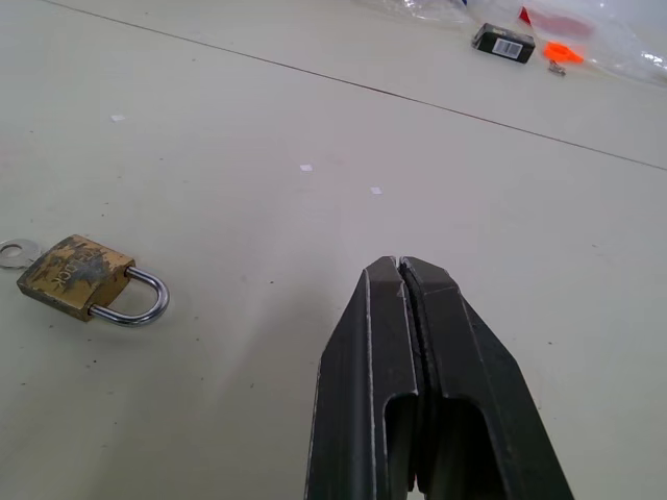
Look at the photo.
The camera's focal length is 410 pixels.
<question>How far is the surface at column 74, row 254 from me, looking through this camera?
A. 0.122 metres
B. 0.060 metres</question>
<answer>A</answer>
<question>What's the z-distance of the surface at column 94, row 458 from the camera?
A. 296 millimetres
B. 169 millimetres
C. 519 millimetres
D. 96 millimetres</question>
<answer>D</answer>
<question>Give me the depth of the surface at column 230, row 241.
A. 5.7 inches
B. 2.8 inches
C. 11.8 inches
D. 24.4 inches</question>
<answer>A</answer>
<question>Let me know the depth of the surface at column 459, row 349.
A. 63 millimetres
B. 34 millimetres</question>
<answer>A</answer>
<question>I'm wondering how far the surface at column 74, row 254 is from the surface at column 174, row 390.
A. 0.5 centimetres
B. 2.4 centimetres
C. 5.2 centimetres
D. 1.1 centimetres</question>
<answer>C</answer>
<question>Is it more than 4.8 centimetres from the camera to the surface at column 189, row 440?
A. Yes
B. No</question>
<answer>A</answer>
